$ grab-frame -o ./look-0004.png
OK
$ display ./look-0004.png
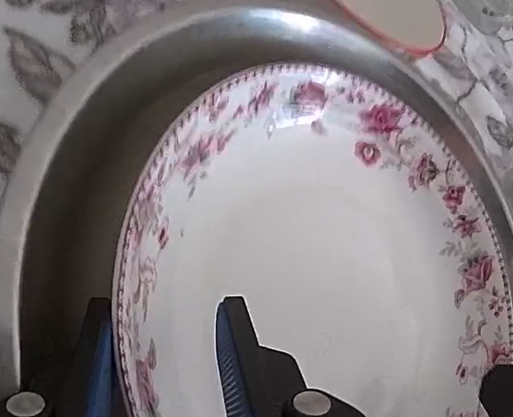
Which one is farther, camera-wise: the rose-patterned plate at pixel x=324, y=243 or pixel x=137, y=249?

The rose-patterned plate at pixel x=324, y=243.

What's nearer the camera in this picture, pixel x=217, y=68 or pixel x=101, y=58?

Pixel x=101, y=58.

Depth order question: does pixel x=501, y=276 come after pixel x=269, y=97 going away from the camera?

Yes.

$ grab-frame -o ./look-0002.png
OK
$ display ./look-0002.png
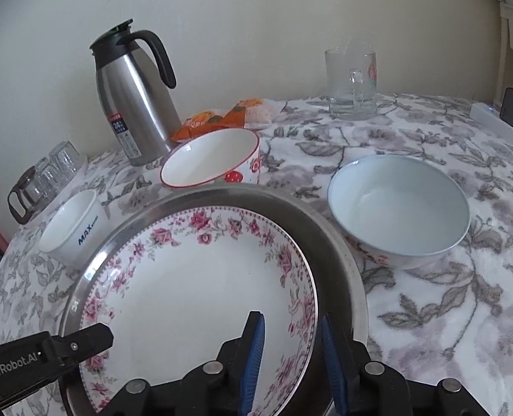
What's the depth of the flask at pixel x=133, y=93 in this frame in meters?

About 0.386 metres.

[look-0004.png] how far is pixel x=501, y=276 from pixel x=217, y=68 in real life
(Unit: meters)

About 0.157 metres.

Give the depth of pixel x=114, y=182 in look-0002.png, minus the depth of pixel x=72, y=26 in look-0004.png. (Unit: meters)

0.255 metres.

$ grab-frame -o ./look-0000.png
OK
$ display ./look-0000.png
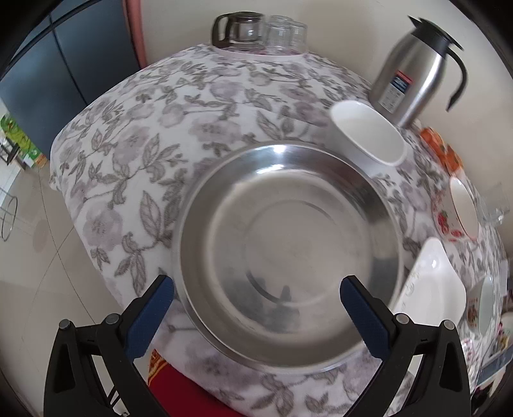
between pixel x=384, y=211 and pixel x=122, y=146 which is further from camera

Pixel x=122, y=146.

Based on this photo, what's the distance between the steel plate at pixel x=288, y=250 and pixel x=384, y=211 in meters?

About 0.121 metres.

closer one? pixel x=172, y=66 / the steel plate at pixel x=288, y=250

The steel plate at pixel x=288, y=250.

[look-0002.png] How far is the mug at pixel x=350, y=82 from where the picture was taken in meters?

About 0.340 metres.

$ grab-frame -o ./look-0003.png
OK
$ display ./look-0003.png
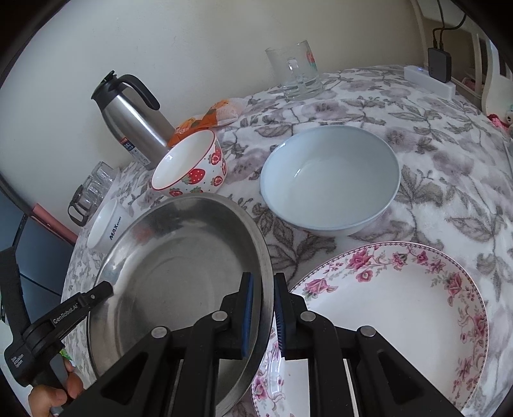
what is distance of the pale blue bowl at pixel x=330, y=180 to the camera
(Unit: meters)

About 0.171 metres.

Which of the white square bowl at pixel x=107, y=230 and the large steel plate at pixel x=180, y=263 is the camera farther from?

The white square bowl.

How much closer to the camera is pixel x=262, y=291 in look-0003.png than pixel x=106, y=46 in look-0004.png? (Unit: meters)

0.024 metres.

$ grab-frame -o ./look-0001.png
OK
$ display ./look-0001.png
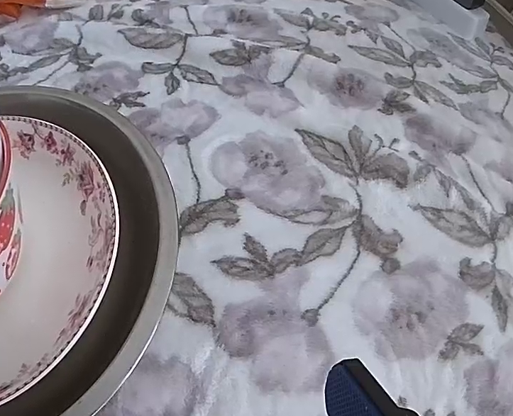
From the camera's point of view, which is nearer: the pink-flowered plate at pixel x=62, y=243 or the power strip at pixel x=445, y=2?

The pink-flowered plate.

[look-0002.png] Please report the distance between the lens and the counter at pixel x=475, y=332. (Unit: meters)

About 0.123 metres.

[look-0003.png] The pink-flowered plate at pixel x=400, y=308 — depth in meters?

About 0.111 metres.

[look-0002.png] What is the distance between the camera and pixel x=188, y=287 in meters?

About 0.193 metres.

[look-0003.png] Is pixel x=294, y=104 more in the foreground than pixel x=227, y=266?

No.

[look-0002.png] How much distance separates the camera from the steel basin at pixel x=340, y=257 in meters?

About 0.144 metres.

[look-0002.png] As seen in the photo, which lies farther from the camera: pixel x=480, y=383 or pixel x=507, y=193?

Pixel x=507, y=193.

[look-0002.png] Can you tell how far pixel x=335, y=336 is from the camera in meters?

About 0.090 metres.

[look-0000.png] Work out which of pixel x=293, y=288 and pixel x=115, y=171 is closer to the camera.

Pixel x=293, y=288.

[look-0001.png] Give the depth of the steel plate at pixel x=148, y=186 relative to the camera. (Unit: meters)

About 0.201 metres.

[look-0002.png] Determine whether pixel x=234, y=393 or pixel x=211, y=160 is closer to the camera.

Pixel x=234, y=393.

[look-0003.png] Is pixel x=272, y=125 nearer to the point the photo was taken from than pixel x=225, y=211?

No.

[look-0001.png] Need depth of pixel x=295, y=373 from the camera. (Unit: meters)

About 0.208 metres.

